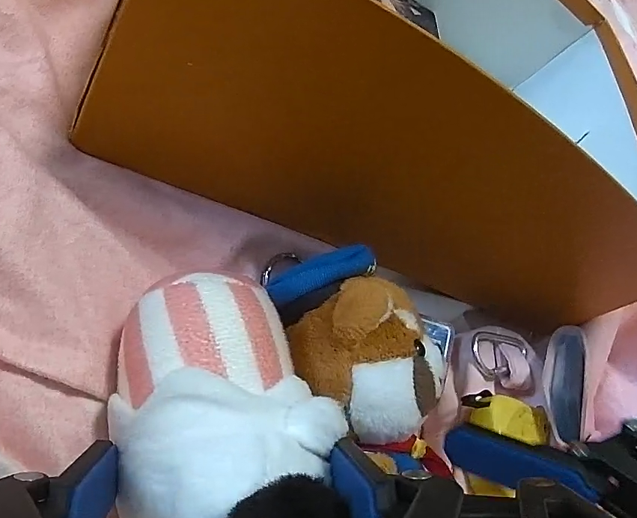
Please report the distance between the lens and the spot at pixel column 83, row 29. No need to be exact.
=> Roughly 21 cm.
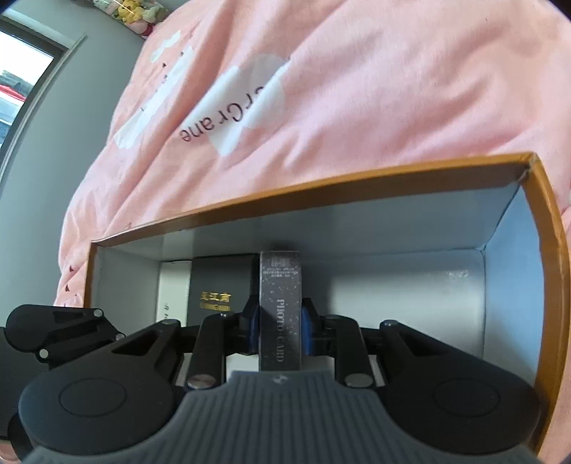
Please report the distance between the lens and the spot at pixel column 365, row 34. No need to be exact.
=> Roughly 16 cm.
